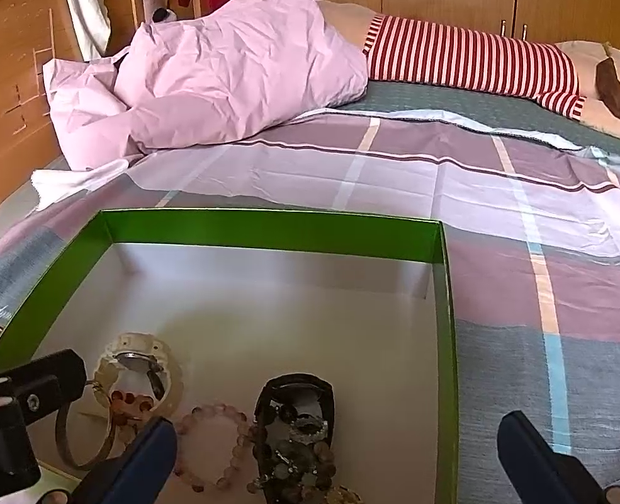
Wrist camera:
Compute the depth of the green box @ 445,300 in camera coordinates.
0.197 m
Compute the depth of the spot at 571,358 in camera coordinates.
0.229 m
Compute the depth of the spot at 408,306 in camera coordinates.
0.276 m
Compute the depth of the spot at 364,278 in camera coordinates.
0.283 m
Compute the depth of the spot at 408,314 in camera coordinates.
0.271 m
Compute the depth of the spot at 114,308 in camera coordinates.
0.302 m
